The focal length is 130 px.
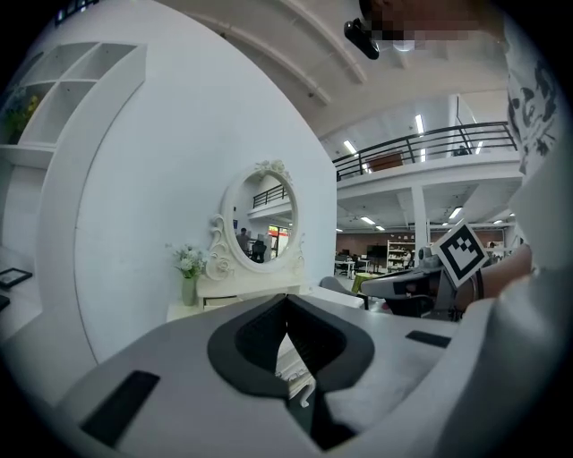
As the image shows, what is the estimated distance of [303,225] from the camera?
38.89 inches

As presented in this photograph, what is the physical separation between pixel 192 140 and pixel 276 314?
846 millimetres

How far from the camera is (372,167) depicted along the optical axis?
9.260 ft

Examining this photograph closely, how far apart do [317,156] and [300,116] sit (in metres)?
0.453

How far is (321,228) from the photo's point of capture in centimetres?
122.1

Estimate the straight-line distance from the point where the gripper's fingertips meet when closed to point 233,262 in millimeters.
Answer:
623

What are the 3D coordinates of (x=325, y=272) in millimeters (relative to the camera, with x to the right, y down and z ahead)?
(388, 415, 1244)

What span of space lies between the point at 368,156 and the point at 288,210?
338.7 centimetres

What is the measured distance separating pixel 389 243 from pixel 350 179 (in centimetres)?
424.6

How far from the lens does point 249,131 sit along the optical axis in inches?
30.00

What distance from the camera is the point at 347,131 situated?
3.804 metres

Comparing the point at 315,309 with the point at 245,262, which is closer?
the point at 315,309

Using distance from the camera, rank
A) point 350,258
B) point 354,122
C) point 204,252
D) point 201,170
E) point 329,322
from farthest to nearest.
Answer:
point 350,258, point 354,122, point 201,170, point 204,252, point 329,322

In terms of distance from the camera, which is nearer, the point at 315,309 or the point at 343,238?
the point at 315,309

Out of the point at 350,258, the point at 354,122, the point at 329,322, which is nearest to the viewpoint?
the point at 329,322

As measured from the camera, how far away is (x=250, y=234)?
74.6 centimetres

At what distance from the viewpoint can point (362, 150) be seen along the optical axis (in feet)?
9.927

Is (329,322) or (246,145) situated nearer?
(329,322)

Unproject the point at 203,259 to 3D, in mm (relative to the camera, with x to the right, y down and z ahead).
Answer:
(-321, 120, 481)

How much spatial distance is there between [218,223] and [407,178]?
10.811ft

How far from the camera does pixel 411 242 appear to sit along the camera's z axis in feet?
15.215

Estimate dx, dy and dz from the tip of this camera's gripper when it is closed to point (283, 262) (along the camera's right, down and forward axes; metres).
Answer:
(-0.019, 0.160, 0.744)

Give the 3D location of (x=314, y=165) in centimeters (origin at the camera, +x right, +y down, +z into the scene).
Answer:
(28.1, -60.5, 120.2)

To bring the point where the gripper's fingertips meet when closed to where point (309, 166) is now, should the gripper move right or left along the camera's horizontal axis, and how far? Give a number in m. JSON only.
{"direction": "right", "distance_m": 0.210}

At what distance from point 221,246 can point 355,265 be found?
21.000 ft

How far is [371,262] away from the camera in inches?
220.53

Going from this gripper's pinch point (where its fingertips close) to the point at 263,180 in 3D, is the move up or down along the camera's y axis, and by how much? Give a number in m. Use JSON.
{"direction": "up", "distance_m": 0.366}
